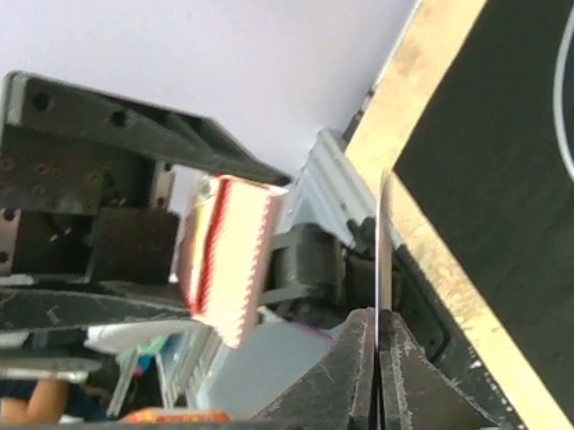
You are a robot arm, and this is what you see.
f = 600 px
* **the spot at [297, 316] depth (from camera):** 22 inches
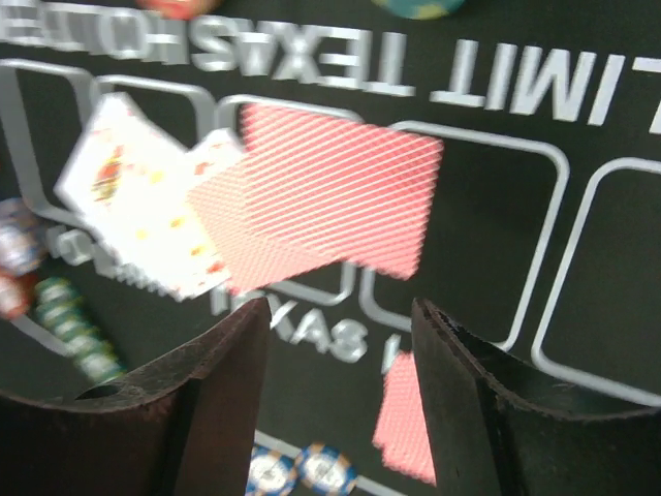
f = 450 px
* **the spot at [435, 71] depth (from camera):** 6 inches
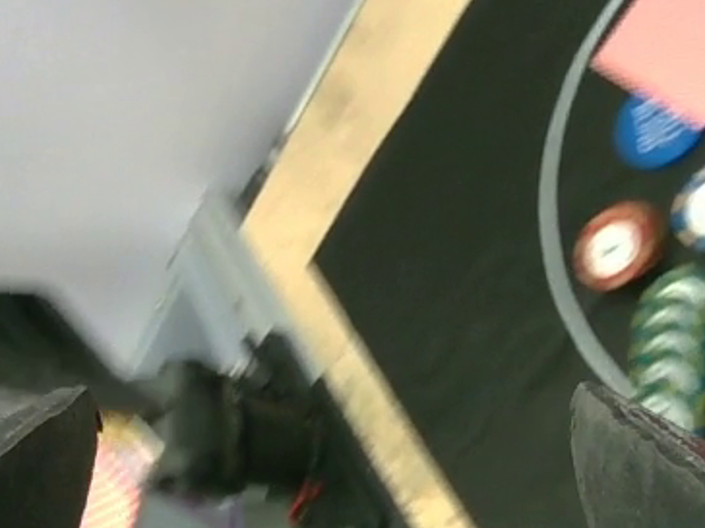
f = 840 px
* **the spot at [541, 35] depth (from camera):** 21 inches
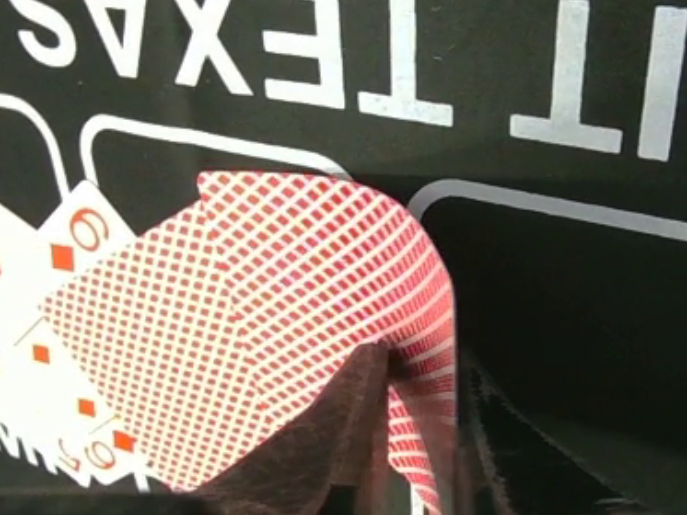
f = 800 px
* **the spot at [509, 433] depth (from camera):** 4 inches
